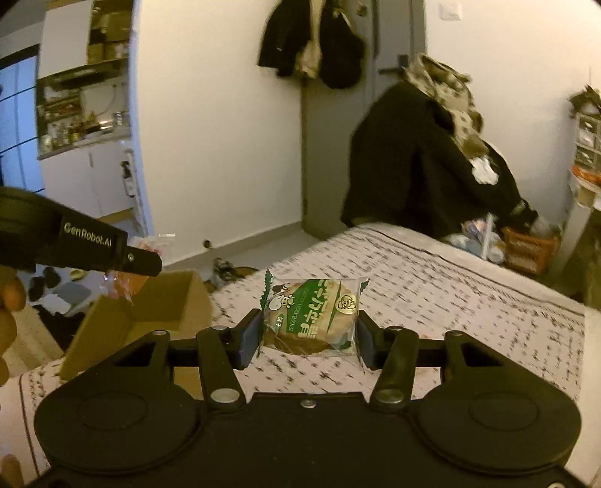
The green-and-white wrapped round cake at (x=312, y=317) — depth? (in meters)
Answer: 0.124 m
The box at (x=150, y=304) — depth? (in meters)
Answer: 0.386 m
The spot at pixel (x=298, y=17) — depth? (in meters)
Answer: 1.011 m
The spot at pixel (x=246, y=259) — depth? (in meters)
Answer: 1.520 m
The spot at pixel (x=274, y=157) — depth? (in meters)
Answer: 1.533 m
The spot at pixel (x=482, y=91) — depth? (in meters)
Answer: 0.768 m
